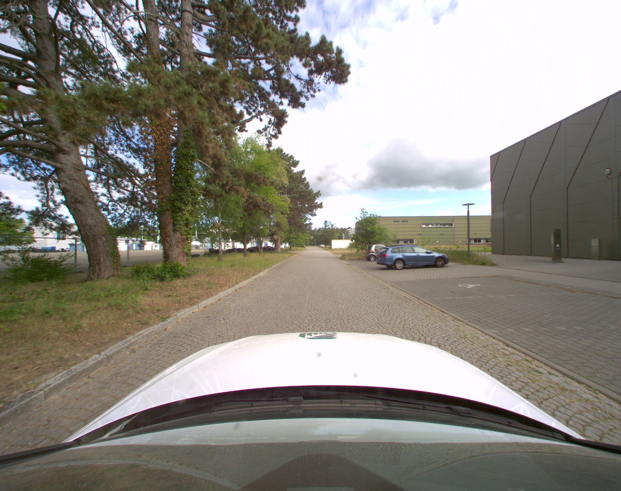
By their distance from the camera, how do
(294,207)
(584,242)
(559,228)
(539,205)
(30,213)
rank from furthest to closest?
(294,207) → (539,205) → (584,242) → (559,228) → (30,213)

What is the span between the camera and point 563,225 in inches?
661

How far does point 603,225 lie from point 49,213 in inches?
1204

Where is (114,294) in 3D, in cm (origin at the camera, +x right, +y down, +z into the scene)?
(-496, 122, 575)

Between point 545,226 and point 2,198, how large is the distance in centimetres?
3266

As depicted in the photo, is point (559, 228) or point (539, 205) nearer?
point (559, 228)

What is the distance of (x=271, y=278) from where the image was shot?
10.9 meters

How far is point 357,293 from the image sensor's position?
733 centimetres

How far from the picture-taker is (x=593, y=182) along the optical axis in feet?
49.3

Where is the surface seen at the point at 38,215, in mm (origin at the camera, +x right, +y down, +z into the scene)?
(-13332, -1355, 11198)

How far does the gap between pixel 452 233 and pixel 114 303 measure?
88.1m

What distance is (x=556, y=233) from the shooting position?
1416 centimetres

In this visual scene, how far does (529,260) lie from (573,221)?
4237mm

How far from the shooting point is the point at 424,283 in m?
9.21

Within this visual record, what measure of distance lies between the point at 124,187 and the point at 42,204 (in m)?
4.20

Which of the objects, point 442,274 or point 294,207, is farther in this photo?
point 294,207

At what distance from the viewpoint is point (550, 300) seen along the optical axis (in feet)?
20.2

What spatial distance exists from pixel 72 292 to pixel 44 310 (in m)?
1.70

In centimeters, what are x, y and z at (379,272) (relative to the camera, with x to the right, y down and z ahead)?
(365, 160, 1312)

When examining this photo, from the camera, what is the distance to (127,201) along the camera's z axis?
1258 centimetres

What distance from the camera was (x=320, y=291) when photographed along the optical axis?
7.45 meters

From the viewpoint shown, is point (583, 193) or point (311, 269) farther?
point (583, 193)

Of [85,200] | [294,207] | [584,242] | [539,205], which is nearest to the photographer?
[85,200]
